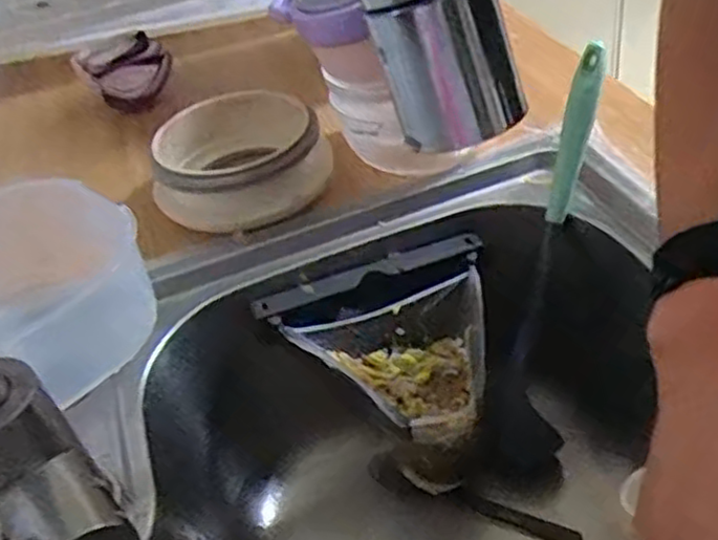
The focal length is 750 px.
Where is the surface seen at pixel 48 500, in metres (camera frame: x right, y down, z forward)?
(-0.123, 0.092, 0.306)

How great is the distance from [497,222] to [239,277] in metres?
0.183

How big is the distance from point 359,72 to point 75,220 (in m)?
0.216

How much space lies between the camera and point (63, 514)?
30.1cm

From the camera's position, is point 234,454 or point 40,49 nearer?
point 234,454

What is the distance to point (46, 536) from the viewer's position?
295 millimetres

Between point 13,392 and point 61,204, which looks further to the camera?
point 61,204

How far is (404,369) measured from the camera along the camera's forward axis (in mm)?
512

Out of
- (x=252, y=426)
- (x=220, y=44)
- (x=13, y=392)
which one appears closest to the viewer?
(x=13, y=392)

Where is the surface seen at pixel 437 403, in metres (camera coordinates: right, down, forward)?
(0.054, 0.091, 0.504)

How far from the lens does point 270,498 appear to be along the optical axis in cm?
55.8

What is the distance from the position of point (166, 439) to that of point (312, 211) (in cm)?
18.4

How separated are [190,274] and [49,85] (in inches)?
15.21

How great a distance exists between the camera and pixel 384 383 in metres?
0.491

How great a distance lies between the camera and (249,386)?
53.4cm

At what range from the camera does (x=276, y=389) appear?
554 millimetres

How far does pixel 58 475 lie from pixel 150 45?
1.565 ft

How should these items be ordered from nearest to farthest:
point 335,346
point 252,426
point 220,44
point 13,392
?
point 13,392 → point 335,346 → point 252,426 → point 220,44

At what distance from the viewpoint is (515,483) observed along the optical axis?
556 millimetres

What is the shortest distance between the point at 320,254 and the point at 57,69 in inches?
17.06

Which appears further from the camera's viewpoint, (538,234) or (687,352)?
(538,234)

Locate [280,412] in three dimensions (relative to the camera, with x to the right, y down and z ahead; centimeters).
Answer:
(-5.9, 10.7, 56.5)

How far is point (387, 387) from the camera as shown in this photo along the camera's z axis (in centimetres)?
48.6
